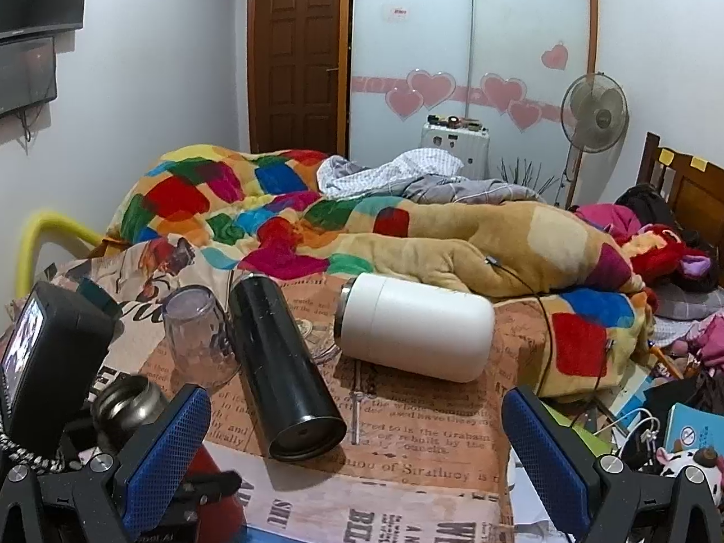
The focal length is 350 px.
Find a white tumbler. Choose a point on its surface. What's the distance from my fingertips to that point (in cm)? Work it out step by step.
Where the fingertips would meet: pixel (355, 388), depth ≈ 12.9 cm
White tumbler: pixel (415, 334), depth ≈ 29.3 cm
Ahead = object depth - fingertip depth = 29.3 - 12.9 = 16.4 cm
Right of the fingertips ≈ 5.2 cm
Down from the fingertips ≈ 0.0 cm
Total distance = √(ahead² + right² + down²) = √(16.4² + 5.2² + 0.0²) = 17.2 cm
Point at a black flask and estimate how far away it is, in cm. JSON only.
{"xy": [285, 365], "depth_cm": 26.9}
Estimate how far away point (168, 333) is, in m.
0.29
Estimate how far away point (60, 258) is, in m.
1.13
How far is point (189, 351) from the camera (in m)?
0.30
